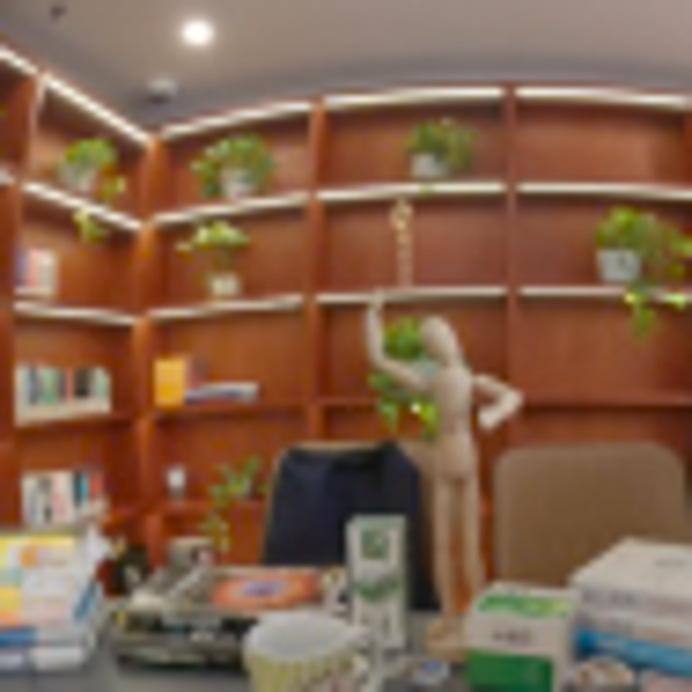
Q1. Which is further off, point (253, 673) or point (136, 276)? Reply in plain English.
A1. Point (136, 276) is deeper.

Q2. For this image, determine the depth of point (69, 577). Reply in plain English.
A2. The camera is 0.64 metres from point (69, 577).

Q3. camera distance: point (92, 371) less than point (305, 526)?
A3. no

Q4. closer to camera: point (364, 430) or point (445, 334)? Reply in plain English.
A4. Point (445, 334), I think.

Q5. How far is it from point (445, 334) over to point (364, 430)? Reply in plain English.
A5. It comes to 2.14 metres.

